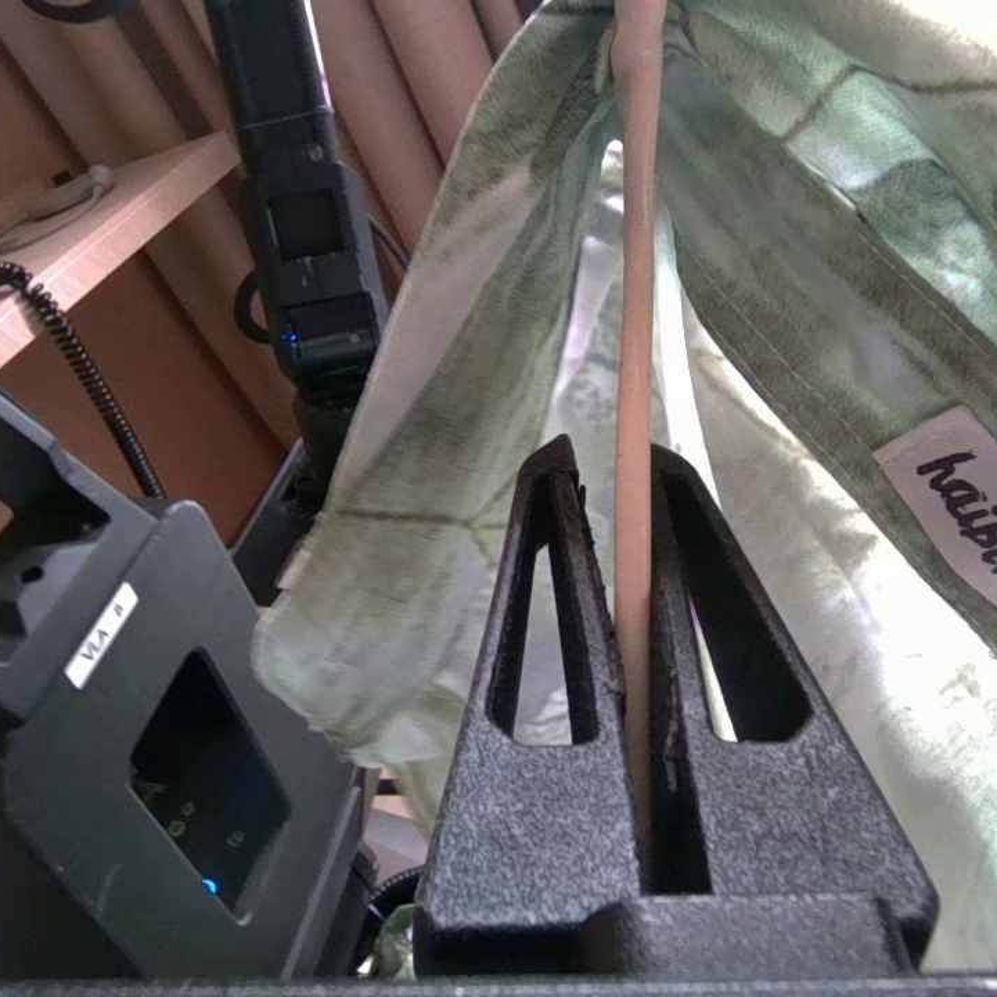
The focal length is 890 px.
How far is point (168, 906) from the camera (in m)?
0.358
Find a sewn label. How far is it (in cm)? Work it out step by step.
Position in the image: (119, 611)
Edge pixels: (70, 681), (132, 589)
Apparent size = sqrt((132 - 70)^2 + (681 - 589)^2) = 111 px
Physical size ≈ 3.9 cm
Distance = focal length * physical size / apparent size = 890 * 3.9 / 111 = 31.3 cm
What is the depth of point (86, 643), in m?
0.302
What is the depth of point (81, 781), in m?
0.302
